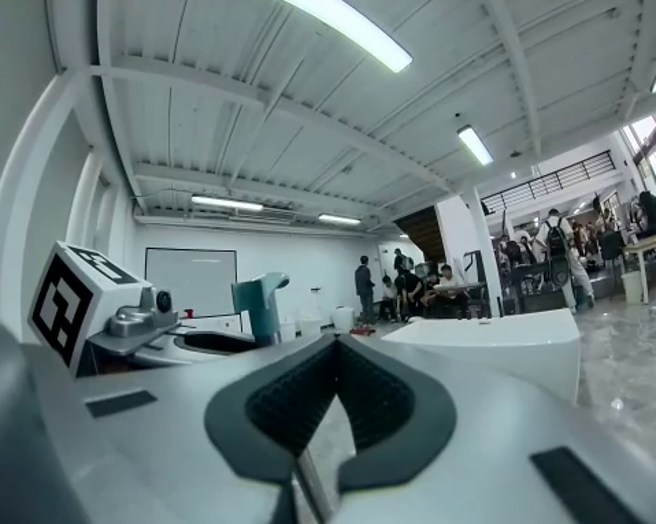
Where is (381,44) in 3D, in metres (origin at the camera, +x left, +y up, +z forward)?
(-0.356, 1.464, 0.924)

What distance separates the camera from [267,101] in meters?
1.55

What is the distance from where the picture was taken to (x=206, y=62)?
1.13 m

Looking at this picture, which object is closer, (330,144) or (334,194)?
(330,144)

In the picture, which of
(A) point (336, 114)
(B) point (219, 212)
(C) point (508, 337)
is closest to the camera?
(C) point (508, 337)

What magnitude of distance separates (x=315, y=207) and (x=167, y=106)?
3.37m

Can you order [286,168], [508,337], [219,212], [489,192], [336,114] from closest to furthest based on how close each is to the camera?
[508,337], [336,114], [286,168], [219,212], [489,192]

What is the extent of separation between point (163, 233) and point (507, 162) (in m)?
6.87

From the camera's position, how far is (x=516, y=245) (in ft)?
12.83

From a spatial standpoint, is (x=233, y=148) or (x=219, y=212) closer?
(x=233, y=148)

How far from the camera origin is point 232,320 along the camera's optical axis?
3827 millimetres

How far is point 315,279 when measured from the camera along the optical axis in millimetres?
5248

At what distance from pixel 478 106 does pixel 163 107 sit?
3.63m

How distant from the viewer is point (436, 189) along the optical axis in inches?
161.62

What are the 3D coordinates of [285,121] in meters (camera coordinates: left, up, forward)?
(0.496, 1.565, 1.979)

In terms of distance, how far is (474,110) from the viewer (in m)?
1.82

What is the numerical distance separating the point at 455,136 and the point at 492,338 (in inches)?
108.03

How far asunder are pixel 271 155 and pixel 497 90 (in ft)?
9.93

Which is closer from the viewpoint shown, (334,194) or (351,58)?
(351,58)

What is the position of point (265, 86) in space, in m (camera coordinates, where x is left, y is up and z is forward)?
(0.627, 1.640, 1.514)

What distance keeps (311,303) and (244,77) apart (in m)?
4.61

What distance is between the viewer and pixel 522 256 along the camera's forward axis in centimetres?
375.6

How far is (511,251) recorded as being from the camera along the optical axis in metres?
4.01
